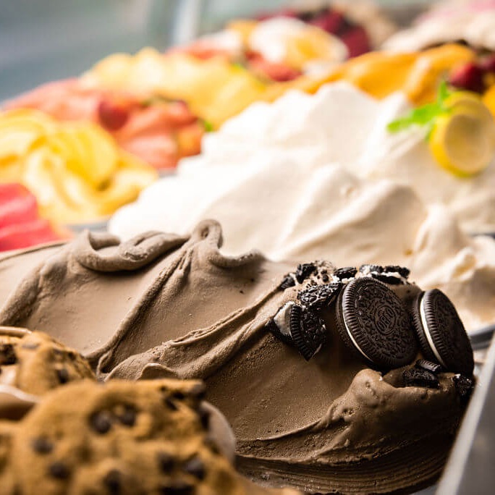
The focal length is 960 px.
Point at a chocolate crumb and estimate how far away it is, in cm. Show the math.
Pixel: (463, 387)
Edges: (459, 374), (467, 402)
Size in the image = √((467 - 459)² + (402 - 374)²) = 29 px
Actual size ≈ 1.3 cm
Depth = focal length × actual size / size in the image = 960 × 1.3 / 29 = 43.0 cm
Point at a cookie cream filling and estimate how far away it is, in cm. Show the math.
Pixel: (428, 333)
Edges: (421, 297), (443, 367)
Size in the image = √((443 - 421)² + (367 - 297)²) = 73 px
Actual size ≈ 3.4 cm
Depth = focal length × actual size / size in the image = 960 × 3.4 / 73 = 44.7 cm
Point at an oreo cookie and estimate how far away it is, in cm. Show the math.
Pixel: (375, 324)
Edges: (348, 284), (404, 365)
Size in the image = √((404 - 348)² + (365 - 284)²) = 98 px
Actual size ≈ 4.4 cm
Depth = focal length × actual size / size in the image = 960 × 4.4 / 98 = 43.1 cm
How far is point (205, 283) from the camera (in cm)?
45.7
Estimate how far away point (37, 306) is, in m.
0.450
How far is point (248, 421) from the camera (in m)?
0.435
